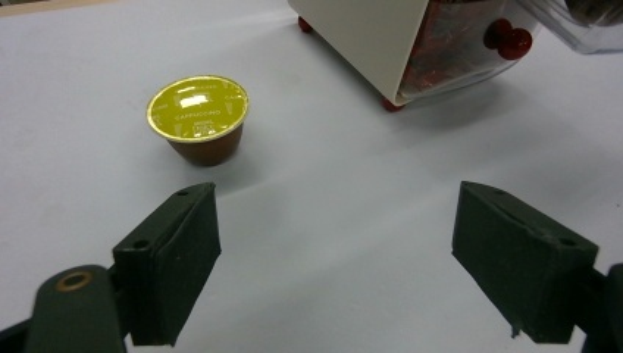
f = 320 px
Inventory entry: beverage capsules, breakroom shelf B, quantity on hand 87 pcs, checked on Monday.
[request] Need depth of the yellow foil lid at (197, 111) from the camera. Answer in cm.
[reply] 16.5
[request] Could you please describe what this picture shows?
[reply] A small brown capsule with a yellow-green lid stands on a white surface between two dark gripper fingers, near a pale cabinet with clear drawers and red knobs.
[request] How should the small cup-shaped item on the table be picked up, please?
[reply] Grip it gently around its sides so that the lid is not punctured and the cup is not crushed.
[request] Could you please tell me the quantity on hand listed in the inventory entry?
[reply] 87 pcs
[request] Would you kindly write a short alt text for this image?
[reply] A robot gripper's view of a beverage capsule on a white tabletop beside a small drawer cabinet.
